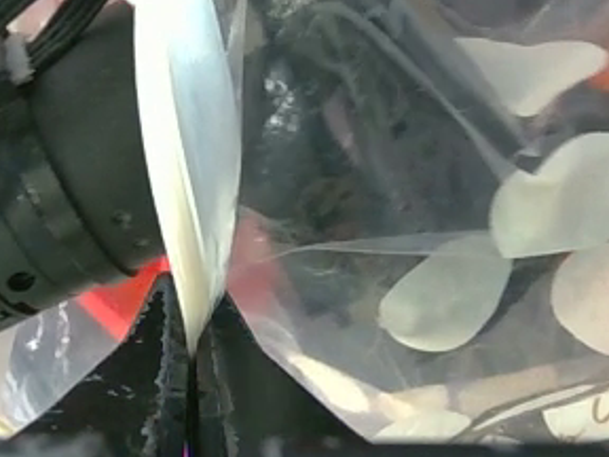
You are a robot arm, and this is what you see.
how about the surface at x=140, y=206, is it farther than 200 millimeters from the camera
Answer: No
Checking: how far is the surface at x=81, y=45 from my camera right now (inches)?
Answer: Somewhere near 6.6 inches.
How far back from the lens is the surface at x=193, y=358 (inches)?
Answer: Somewhere near 4.1 inches.
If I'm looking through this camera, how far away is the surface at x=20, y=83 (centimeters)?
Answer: The depth is 16.3 centimeters.
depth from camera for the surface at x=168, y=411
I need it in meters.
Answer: Estimated at 0.087 meters.
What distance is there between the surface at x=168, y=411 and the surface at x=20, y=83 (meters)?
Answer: That's roughly 0.100 meters.
